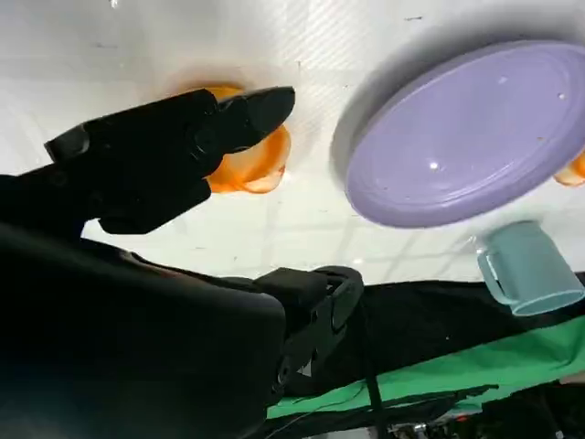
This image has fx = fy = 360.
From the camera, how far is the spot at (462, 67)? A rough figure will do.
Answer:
20 cm
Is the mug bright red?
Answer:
No, the mug is a pale blue-green.
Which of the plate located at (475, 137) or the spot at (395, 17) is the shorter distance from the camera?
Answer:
the spot at (395, 17)
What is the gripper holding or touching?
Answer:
Possibly the orange object beneath its upper finger
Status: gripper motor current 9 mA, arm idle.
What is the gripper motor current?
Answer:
The gripper motor current is 9 mA.
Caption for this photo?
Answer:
Gripper above a purple dish, mug and orange items
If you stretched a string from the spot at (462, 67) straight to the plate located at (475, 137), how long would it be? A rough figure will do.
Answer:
11 cm
